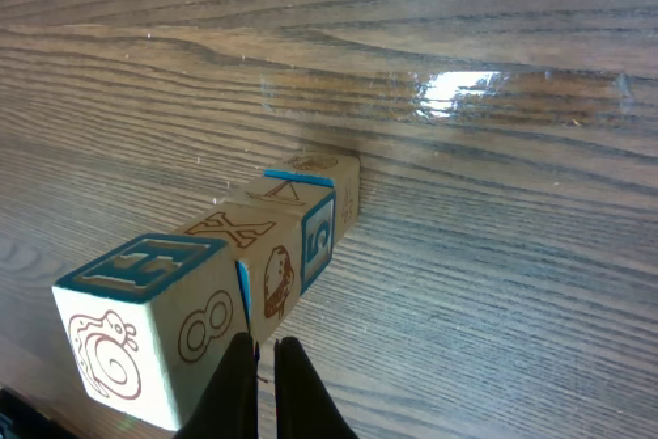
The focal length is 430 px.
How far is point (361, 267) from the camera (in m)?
0.194
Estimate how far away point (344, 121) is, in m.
0.174
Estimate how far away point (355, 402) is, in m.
0.223
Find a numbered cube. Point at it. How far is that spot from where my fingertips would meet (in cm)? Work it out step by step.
Where the fingertips would meet: pixel (276, 357), depth ≈ 9.5 cm
Numbered cube: pixel (148, 302), depth ≈ 7.8 cm
Ahead = object depth - fingertip depth = 7.8 - 9.5 = -1.7 cm
Right of the fingertips ≈ -2.4 cm
Down from the fingertips ≈ -1.6 cm
Total distance = sqrt(ahead^2 + right^2 + down^2) = sqrt((-1.7)^2 + (-2.4)^2 + (-1.6)^2) = 3.3 cm
